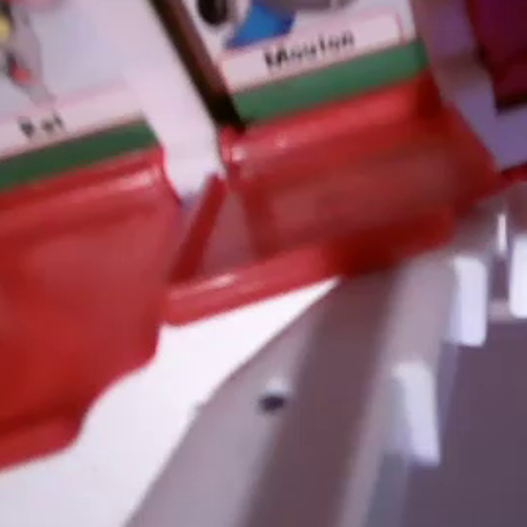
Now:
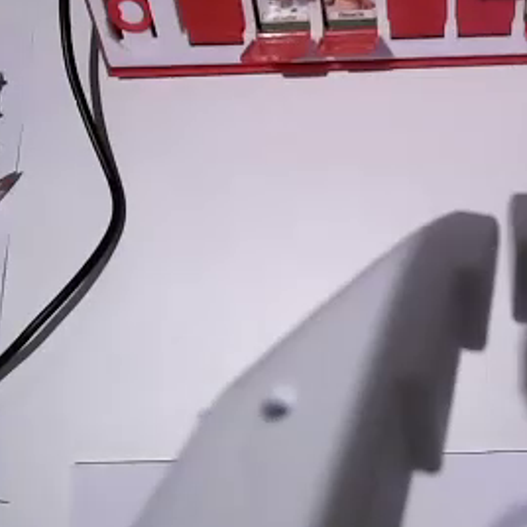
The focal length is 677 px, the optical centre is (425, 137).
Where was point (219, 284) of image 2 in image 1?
out of view
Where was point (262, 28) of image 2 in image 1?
out of view
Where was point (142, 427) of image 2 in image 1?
out of view
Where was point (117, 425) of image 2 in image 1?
out of view
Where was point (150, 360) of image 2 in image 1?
out of view
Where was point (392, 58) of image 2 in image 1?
out of view
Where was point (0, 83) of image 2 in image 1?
out of view
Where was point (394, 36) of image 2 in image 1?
out of view
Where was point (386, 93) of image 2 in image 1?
out of view
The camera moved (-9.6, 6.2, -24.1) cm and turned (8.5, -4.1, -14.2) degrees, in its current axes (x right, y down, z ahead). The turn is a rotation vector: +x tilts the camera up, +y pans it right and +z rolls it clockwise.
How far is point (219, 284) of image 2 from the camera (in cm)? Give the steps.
Match in image 1: out of view, so can't triangulate
Depth: about 31.3 cm
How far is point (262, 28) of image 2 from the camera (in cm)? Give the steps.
Match in image 1: out of view, so can't triangulate
Depth: about 31.9 cm
